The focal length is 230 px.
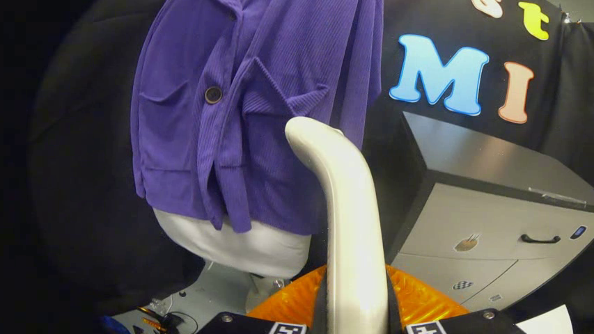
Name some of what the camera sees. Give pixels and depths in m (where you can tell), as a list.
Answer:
- square black-and-white marker [287,332]: 0.064 m
- black drawer handle [541,239]: 0.195 m
- white form [237,245]

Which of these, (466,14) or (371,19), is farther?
(466,14)

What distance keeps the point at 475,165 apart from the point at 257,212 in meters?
0.32

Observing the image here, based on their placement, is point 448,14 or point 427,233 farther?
point 448,14

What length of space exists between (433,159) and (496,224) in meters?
0.15

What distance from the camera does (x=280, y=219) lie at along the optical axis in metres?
0.30

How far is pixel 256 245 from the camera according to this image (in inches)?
12.70

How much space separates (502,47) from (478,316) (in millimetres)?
1068

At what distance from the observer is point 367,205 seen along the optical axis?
12.1 cm

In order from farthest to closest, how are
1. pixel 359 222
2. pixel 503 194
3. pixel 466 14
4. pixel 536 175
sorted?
pixel 466 14 → pixel 536 175 → pixel 503 194 → pixel 359 222

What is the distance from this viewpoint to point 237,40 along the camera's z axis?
0.22 meters

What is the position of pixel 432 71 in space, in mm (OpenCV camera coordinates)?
(467, -412, 654)

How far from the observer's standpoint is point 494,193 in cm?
20.2

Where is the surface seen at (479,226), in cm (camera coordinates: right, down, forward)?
(24.3, 9.7, 22.9)

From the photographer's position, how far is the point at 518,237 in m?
0.21

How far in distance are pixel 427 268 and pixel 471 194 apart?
0.591 feet

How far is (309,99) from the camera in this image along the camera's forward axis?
0.24m

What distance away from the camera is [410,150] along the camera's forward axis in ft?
1.04
